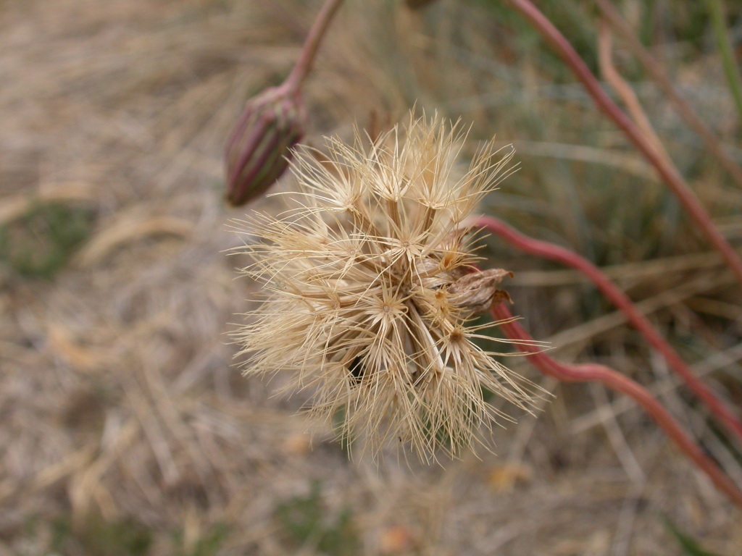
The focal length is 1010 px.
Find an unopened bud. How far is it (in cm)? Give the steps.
Location: (261, 143)
Edge pixels: (234, 205), (287, 90)
Span in pixels = sqrt((287 - 234)**2 + (205 - 90)**2) = 127 px
True span ~ 1.4 cm
Distance = focal length * true span / span in pixels = 1010 * 1.4 / 127 = 11.1 cm
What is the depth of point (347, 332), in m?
0.091
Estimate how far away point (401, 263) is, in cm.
9.2
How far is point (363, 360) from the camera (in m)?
0.090
